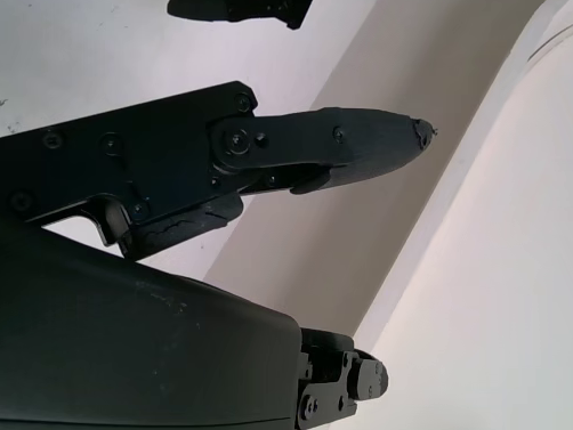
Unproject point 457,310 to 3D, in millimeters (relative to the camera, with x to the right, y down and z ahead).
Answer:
(347, 195, 930)

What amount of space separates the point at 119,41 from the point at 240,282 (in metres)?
0.632

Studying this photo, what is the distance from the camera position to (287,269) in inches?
36.76

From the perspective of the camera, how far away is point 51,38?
0.864 feet

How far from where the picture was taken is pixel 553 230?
3.184ft

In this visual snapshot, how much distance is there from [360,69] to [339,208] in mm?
320

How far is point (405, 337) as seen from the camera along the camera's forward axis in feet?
2.945

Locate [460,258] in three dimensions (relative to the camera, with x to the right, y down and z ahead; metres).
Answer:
(0.365, 0.091, 0.958)

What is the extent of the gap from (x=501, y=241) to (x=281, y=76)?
2.050 feet

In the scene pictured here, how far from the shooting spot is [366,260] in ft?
2.948

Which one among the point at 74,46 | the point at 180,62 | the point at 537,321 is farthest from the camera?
the point at 537,321

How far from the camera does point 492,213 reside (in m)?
0.994

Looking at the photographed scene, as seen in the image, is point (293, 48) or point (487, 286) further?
point (487, 286)

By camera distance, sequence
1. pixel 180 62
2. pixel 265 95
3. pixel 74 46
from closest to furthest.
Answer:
pixel 74 46 → pixel 180 62 → pixel 265 95

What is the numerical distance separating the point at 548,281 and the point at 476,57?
558 mm

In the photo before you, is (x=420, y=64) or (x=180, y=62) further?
(x=420, y=64)

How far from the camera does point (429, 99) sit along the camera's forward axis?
111.7 cm

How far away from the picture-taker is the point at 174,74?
398 mm

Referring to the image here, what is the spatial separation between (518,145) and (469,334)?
44.9cm

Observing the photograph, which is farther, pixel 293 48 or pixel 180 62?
pixel 293 48

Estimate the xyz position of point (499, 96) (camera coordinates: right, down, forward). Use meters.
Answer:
(0.462, -0.258, 0.981)

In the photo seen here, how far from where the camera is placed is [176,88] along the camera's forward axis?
0.413 m

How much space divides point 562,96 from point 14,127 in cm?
114.1
